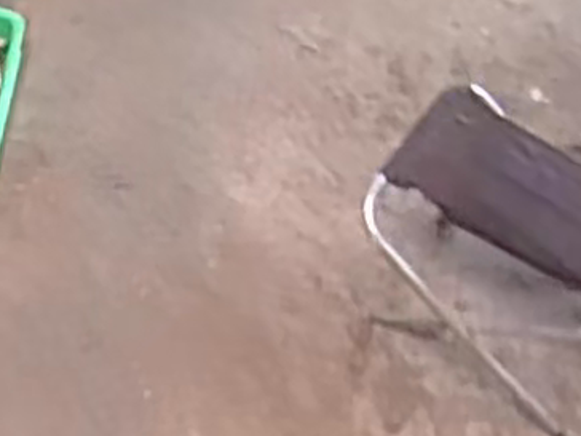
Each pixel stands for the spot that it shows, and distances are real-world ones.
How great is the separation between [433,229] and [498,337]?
7.76 inches

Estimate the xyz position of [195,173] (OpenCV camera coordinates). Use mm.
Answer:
(-151, -72, 1787)

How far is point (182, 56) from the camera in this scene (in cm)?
190.6

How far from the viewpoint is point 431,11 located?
77.61 inches

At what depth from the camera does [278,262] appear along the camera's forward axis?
66.21 inches

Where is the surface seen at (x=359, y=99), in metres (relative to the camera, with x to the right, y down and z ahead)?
(0.117, -0.199, 1.861)

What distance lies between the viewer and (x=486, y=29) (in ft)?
6.406

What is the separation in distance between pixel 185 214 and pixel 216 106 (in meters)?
0.216

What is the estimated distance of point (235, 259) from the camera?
1.691 m

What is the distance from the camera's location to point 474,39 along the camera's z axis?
194.2cm

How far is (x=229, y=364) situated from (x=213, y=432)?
0.334ft

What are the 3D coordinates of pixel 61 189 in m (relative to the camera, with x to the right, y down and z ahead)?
(-0.342, -0.044, 1.689)

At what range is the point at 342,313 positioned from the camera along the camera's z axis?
1.617m

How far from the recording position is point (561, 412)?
5.231ft

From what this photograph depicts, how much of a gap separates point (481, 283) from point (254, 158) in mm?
424

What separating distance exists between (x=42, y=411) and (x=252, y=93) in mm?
644

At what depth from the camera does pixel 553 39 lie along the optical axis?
192.7 centimetres
